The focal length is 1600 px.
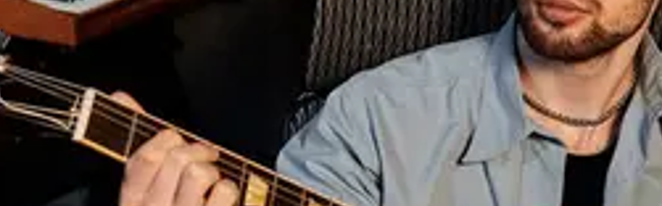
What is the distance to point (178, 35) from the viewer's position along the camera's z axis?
3424 millimetres

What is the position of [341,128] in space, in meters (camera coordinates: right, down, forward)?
(0.01, 0.03, 1.64)

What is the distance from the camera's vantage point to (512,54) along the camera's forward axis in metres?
1.69

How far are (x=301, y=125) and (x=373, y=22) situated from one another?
0.15 meters

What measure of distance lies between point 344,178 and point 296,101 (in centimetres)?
29

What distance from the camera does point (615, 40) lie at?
161 cm

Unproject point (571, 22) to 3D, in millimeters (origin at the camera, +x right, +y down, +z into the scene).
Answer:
(237, -79, 1570)

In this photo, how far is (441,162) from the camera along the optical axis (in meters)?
1.65

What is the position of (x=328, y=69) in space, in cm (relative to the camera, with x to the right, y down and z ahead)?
(0, -4, 189)

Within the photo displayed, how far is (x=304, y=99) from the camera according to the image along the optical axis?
1.88 meters

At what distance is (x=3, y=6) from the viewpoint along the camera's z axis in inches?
96.6

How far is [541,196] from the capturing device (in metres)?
1.68

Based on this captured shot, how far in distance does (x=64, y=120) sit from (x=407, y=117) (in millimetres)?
531

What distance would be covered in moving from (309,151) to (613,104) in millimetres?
344

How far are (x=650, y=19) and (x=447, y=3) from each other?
243 mm

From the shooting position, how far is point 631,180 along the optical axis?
1.68m

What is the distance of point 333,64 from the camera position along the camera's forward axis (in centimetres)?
189

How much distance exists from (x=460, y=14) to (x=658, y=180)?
345 mm
